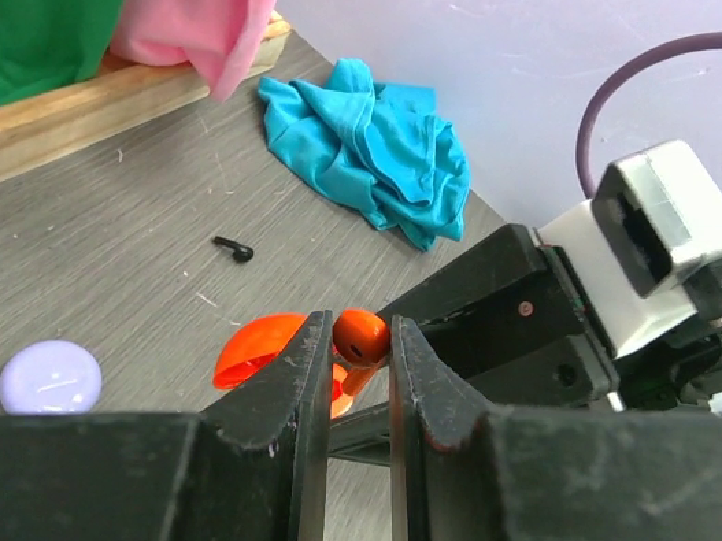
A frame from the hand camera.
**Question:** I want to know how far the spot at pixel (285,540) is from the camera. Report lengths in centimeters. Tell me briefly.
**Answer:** In camera coordinates, the spot at pixel (285,540) has a depth of 6.4 cm.

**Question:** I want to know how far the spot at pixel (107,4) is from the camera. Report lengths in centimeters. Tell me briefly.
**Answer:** In camera coordinates, the spot at pixel (107,4) has a depth of 31.0 cm.

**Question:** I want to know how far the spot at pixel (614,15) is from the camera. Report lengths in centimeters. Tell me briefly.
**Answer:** In camera coordinates, the spot at pixel (614,15) has a depth of 54.5 cm.

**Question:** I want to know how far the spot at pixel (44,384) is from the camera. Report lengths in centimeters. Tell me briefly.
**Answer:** In camera coordinates, the spot at pixel (44,384) has a depth of 28.3 cm.

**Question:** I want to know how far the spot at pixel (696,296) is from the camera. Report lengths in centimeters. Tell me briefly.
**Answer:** In camera coordinates, the spot at pixel (696,296) has a depth of 17.3 cm.

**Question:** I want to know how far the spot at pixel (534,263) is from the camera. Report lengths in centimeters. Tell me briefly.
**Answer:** In camera coordinates, the spot at pixel (534,263) has a depth of 19.7 cm.

